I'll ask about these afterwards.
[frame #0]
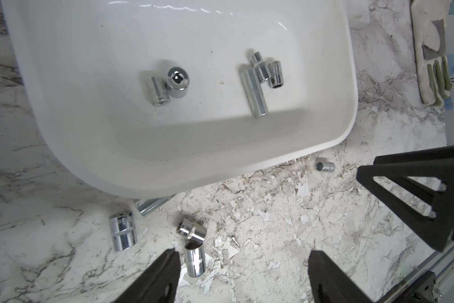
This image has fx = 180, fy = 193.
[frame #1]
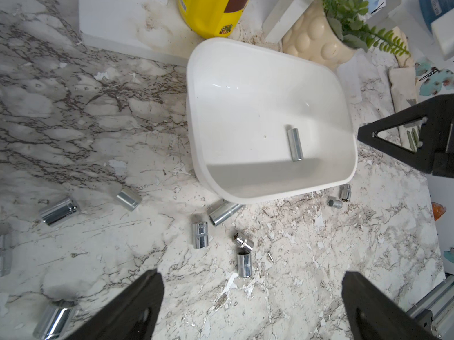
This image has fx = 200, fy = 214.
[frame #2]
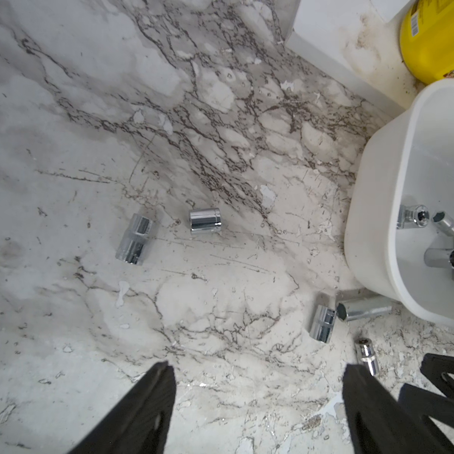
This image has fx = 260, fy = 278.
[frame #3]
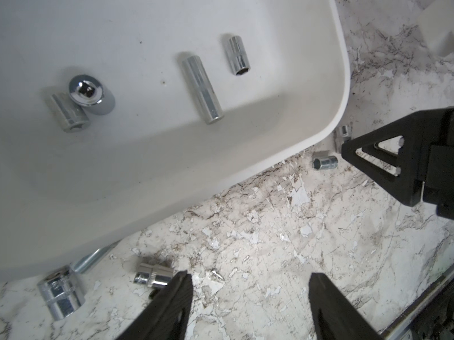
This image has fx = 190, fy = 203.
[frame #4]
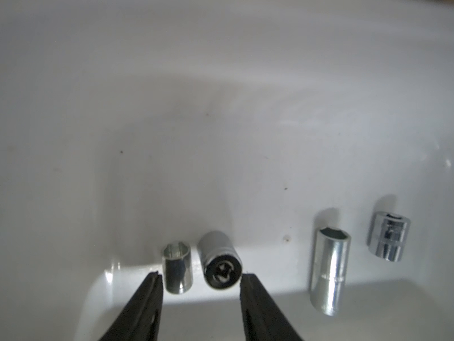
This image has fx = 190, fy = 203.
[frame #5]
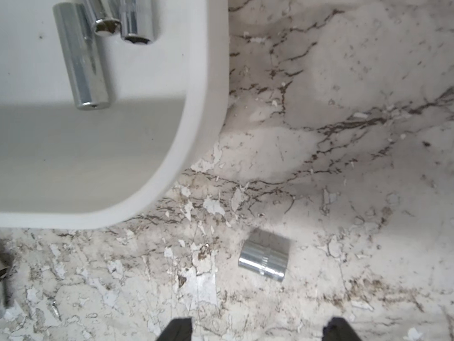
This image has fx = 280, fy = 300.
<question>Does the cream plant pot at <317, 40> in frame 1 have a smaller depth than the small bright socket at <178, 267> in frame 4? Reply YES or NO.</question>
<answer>NO</answer>
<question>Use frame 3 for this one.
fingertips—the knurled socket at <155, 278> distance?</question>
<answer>about 9.1 centimetres</answer>
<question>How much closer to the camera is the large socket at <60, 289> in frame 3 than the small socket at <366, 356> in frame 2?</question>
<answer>9.9 centimetres</answer>
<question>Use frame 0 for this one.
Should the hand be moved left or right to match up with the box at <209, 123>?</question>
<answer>left</answer>
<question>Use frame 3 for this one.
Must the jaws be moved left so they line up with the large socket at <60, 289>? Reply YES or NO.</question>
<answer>YES</answer>
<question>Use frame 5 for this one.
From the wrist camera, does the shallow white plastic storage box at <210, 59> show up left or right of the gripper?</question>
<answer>left</answer>
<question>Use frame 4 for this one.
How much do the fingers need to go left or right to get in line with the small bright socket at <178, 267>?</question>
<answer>left 1.1 centimetres</answer>
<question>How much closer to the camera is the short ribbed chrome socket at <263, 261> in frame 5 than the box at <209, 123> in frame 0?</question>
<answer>4.2 centimetres</answer>
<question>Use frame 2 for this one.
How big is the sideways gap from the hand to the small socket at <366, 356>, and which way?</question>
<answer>right 9.6 centimetres</answer>
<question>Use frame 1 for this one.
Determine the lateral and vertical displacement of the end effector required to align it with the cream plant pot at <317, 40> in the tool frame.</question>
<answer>right 9.1 centimetres, up 11.5 centimetres</answer>
